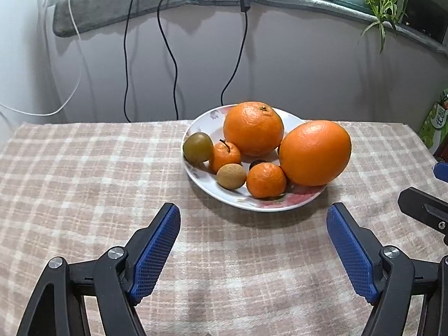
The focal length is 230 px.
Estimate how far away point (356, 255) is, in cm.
7.6
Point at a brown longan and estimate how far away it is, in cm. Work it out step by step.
Location: (231, 174)
Opposite edges: (221, 186), (241, 166)
Apparent size = sqrt((241 - 221)^2 + (186 - 166)^2) = 28 px
Physical size: about 2.8 cm
Depth = focal length * physical size / apparent size = 230 * 2.8 / 28 = 23.0 cm
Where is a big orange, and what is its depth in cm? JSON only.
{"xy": [314, 153], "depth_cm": 20.5}
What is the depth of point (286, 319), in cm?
15.0
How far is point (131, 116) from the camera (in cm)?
50.2
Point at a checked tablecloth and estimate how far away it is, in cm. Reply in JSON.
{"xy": [71, 179], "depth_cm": 21.8}
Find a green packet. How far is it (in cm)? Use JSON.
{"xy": [441, 116], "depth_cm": 61.8}
